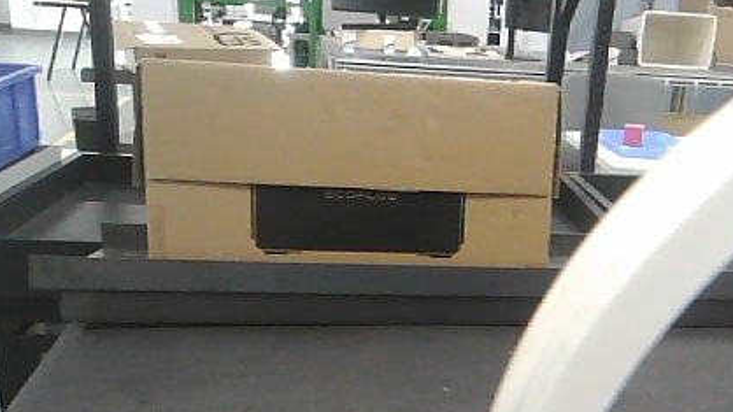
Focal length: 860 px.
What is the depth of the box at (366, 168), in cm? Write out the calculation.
Physical size ≈ 44.3 cm
Opposite edges: (145, 158), (554, 177)
Size in the image = √((554 − 145)² + (177 − 158)²) = 409 px
Depth = focal length × physical size / size in the image = 860 × 44.3 / 409 = 93.1 cm
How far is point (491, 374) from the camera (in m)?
0.909
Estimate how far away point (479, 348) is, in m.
0.971
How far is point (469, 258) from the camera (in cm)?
101.4
